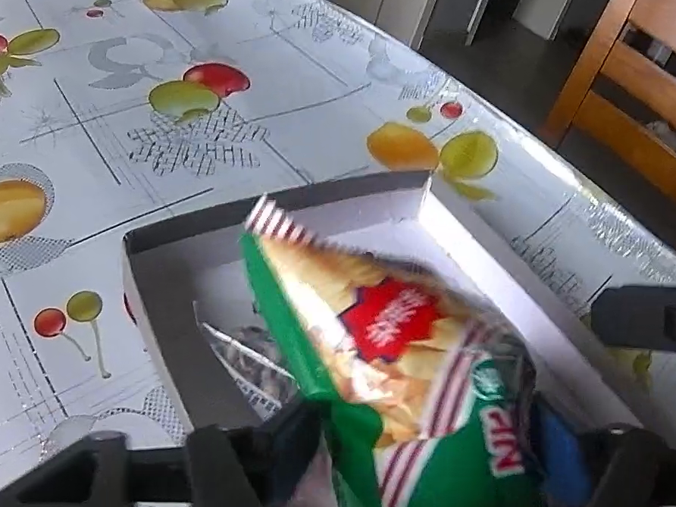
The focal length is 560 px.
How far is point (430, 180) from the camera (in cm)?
34.5
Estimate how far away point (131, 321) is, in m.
0.25
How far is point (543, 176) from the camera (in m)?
0.41
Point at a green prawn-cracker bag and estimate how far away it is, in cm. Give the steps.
Position in the image: (424, 377)
Edge pixels: (329, 403), (510, 330)
Apparent size = √((510 - 329)² + (403 - 330)²) = 195 px
Physical size ≈ 4.6 cm
Distance from the camera = focal length × physical size / apparent size = 560 × 4.6 / 195 = 13.2 cm
